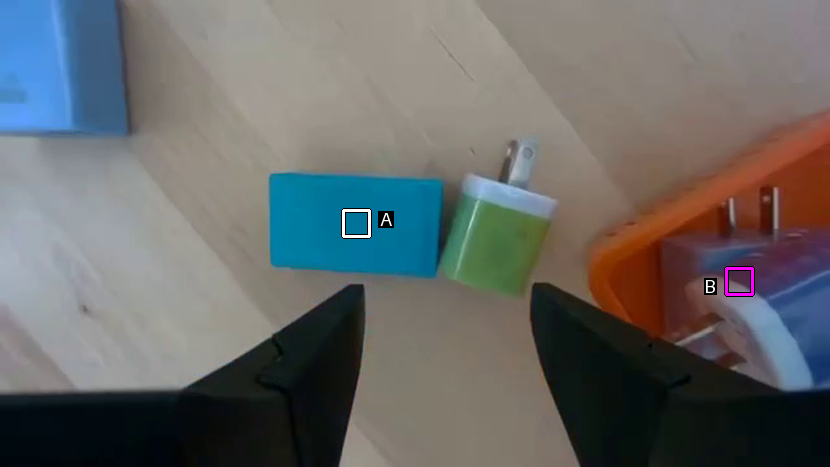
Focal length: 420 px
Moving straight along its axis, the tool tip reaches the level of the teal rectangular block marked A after 4.5 cm.
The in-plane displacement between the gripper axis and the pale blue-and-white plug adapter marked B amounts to 7.8 cm right and 0.3 cm up.
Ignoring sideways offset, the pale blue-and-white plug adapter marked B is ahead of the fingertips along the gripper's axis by 0.6 cm.
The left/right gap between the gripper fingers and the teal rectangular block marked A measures 3.1 cm left.
